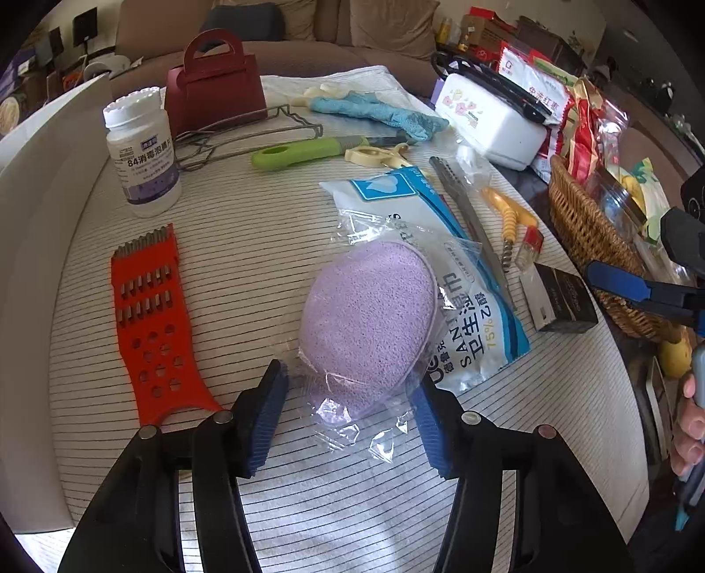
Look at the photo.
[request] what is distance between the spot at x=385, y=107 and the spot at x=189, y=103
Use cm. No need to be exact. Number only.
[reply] 21
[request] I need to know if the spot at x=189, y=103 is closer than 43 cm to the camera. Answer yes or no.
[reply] Yes
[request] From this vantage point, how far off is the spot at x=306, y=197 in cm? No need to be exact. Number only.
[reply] 20
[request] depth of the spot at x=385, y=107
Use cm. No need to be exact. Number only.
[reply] 26
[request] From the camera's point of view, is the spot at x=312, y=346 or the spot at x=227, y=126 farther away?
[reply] spot at x=227, y=126
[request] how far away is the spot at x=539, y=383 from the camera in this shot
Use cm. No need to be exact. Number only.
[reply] 15
